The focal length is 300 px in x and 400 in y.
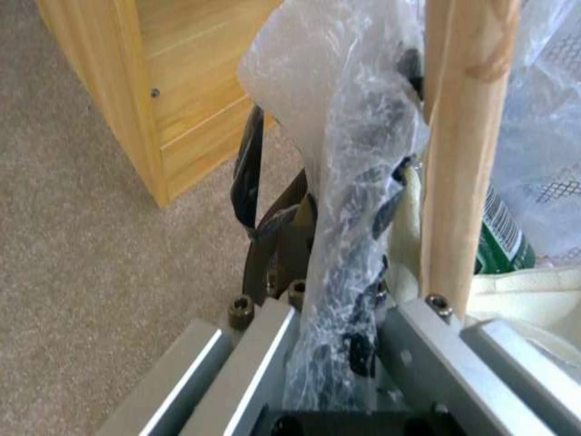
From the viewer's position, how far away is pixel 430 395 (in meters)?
0.077

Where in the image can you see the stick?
(462, 146)

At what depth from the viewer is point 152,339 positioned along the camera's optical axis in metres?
0.345

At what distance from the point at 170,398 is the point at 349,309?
52 millimetres

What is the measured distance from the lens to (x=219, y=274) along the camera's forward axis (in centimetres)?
39.8

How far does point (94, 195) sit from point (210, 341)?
0.409 m

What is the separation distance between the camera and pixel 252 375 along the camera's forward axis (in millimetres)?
72

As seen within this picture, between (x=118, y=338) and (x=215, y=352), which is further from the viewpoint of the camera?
(x=118, y=338)

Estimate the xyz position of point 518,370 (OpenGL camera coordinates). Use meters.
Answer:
(0.056, -0.027, -0.070)

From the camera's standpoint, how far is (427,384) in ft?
0.256

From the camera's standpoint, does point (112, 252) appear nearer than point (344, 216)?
No

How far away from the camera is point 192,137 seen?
0.381 metres

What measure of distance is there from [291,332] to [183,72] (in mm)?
389

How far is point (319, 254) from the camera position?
94 millimetres

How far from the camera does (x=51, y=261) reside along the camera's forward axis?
35.6cm

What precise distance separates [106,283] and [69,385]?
0.293 ft

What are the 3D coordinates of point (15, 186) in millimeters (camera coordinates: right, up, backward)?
(-360, 33, -385)

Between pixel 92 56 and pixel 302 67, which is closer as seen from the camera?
pixel 302 67
